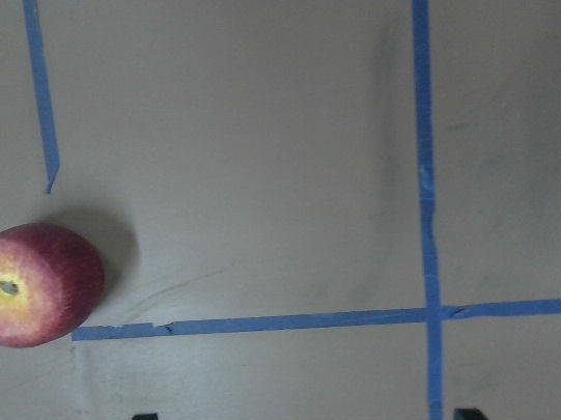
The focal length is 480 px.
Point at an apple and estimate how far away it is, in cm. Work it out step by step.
Position in the image: (29, 284)
Opposite edges: (11, 228), (48, 340)
Apparent span = √((48 − 11)² + (340 − 228)²) = 118 px
Physical span ≈ 6.9 cm
Distance = focal length × physical span ÷ apparent span = 480 × 6.9 ÷ 118 = 28.1 cm
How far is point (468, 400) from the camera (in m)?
0.33
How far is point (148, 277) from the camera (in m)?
0.33
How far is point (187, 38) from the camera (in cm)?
29.9
